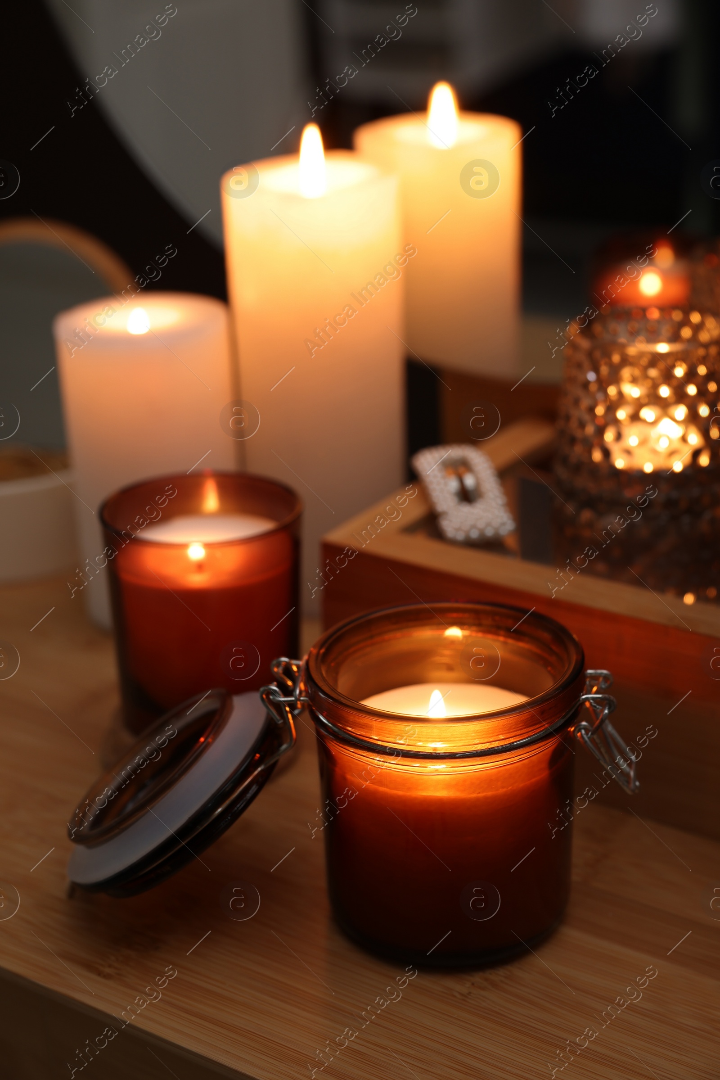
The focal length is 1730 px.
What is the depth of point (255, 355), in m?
0.715
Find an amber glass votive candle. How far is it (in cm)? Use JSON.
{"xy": [446, 775], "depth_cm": 51.8}
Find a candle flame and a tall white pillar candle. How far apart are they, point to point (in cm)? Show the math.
Candle flame: pixel (312, 163), depth ≈ 69.7 cm
Tall white pillar candle: pixel (321, 332), depth ≈ 70.3 cm
Gap across the image ≈ 6.7 cm
Depth gap = 70.3 - 69.7 = 0.6 cm
Total distance = √(gap across the image² + depth gap²) = √(6.7² + 0.6²) = 6.7 cm
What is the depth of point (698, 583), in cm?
62.5
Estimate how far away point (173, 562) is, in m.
0.615
